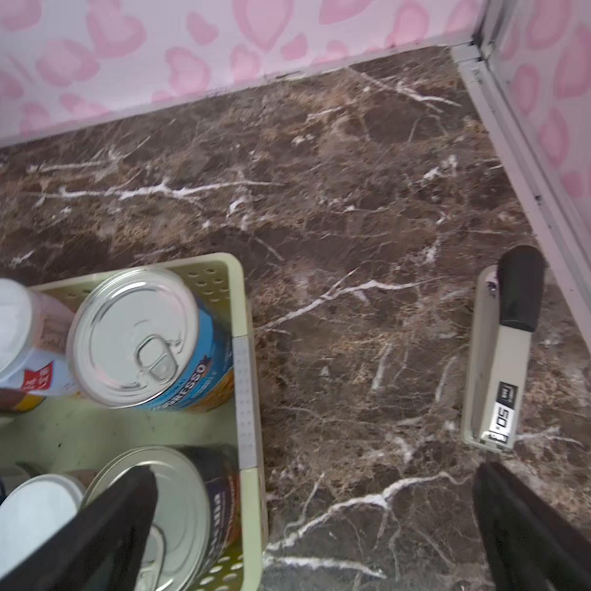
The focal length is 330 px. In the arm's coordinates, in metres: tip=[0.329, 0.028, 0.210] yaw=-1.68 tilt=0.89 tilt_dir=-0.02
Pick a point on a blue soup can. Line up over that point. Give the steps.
Blue soup can: pixel (147, 341)
Spot straight below the gripper: (338, 467)
Error right in the image ≈ -0.115 m
Error up in the image ≈ 0.069 m
Image right, in the arm's axes = (cos(yaw), sin(yaw)) = (cos(-1.68), sin(-1.68)) = (-0.109, -0.994)
Image up, in the arm's axes = (-sin(yaw), cos(yaw)) = (0.994, -0.109)
Move = error right × image right + error up × image up = -0.115 × (-0.109, -0.994) + 0.069 × (0.994, -0.109) = (0.081, 0.107) m
Goal = tip + move = (0.329, 0.028) + (0.081, 0.107) = (0.410, 0.135) m
Distance to move = √(0.081² + 0.107²) = 0.134 m
Lined up to begin with (within 0.02 m)? 0.134 ≥ 0.02, so no
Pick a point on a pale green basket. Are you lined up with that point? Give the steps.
Pale green basket: pixel (69, 436)
Spot straight below the gripper: (338, 467)
Error right in the image ≈ -0.245 m
Error up in the image ≈ 0.020 m
Image right, in the arm's axes = (cos(yaw), sin(yaw)) = (cos(-1.68), sin(-1.68)) = (-0.109, -0.994)
Image up, in the arm's axes = (-sin(yaw), cos(yaw)) = (0.994, -0.109)
Move = error right × image right + error up × image up = -0.245 × (-0.109, -0.994) + 0.020 × (0.994, -0.109) = (0.047, 0.241) m
Goal = tip + move = (0.329, 0.028) + (0.047, 0.241) = (0.376, 0.269) m
Distance to move = √(0.047² + 0.241²) = 0.246 m
Lined up (within 0.02 m)? 0.246 ≥ 0.02, so no
